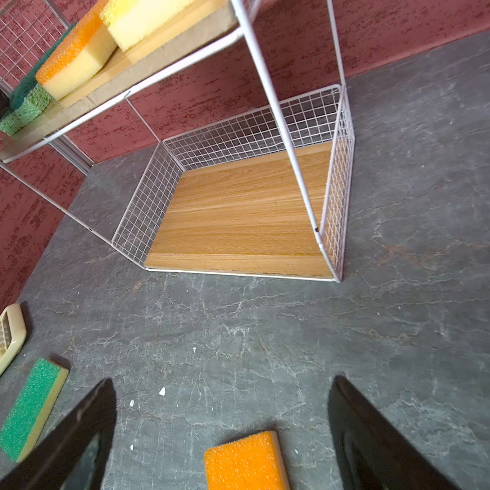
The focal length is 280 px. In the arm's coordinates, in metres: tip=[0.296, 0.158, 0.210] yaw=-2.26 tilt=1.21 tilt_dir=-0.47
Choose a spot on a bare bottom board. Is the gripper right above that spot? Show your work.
Bare bottom board: at (246, 212)
Where the gripper would land: (337, 440)
Offset right in the image: about -0.050 m
Offset up in the image: about 0.251 m
Image right, in the arm's axes = (cos(yaw), sin(yaw)) = (cos(-2.26), sin(-2.26)) = (-0.636, -0.772)
Image up, in the arm's axes = (-sin(yaw), cos(yaw)) = (0.772, -0.636)
Move = offset right * image right + offset up * image up = -0.050 * (-0.636, -0.772) + 0.251 * (0.772, -0.636) = (0.226, -0.121) m
Target = tip + move = (0.296, 0.158) + (0.226, -0.121) = (0.522, 0.037) m
Distance to move = sqrt(0.226^2 + (-0.121)^2) = 0.256 m
Lined up (within 0.02 m)? 0.256 >= 0.02, so no
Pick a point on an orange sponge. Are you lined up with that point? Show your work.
Orange sponge: at (243, 460)
Where the gripper would land: (337, 440)
Offset right in the image: about -0.076 m
Offset up in the image: about -0.011 m
Image right, in the arm's axes = (cos(yaw), sin(yaw)) = (cos(-2.26), sin(-2.26)) = (-0.636, -0.772)
Image up, in the arm's axes = (-sin(yaw), cos(yaw)) = (0.772, -0.636)
Move = offset right * image right + offset up * image up = -0.076 * (-0.636, -0.772) + (-0.011) * (0.772, -0.636) = (0.040, 0.066) m
Target = tip + move = (0.296, 0.158) + (0.040, 0.066) = (0.336, 0.224) m
Distance to move = sqrt(0.040^2 + 0.066^2) = 0.077 m
Lined up (within 0.02 m)? 0.077 >= 0.02, so no
